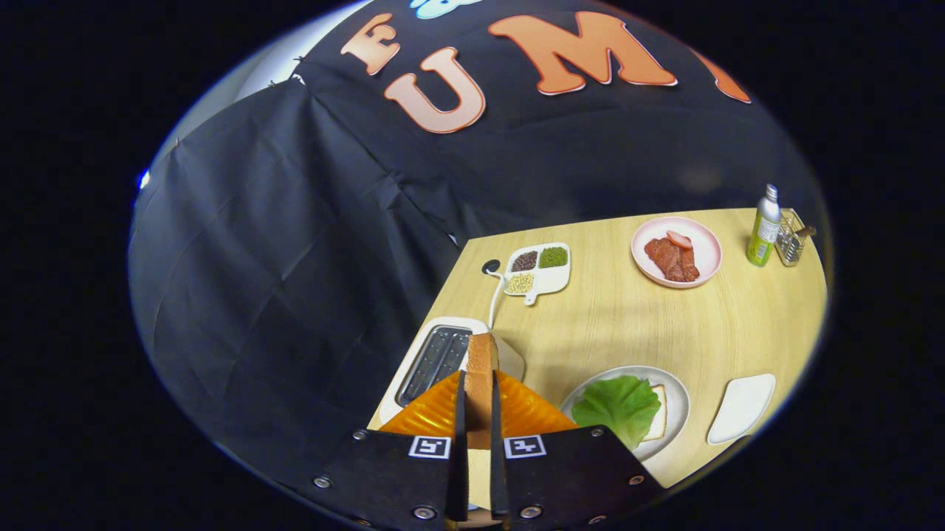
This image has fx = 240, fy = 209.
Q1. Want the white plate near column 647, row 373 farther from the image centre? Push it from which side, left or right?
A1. Left

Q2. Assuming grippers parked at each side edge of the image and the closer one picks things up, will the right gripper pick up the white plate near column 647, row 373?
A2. Yes

